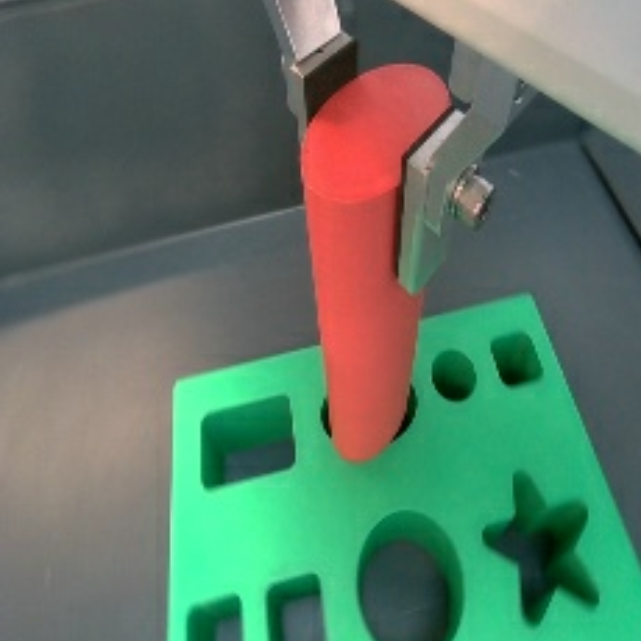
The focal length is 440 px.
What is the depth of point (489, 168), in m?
0.405
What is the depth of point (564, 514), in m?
0.238
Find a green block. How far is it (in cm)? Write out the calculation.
Position in the image: (497, 450)
Edges: (174, 482), (603, 482)
Apparent size = 603 - 174 = 429 px
Actual size ~ 23.3 cm
Depth = focal length * actual size / apparent size = 440 * 23.3 / 429 = 23.9 cm
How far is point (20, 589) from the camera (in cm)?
26.4
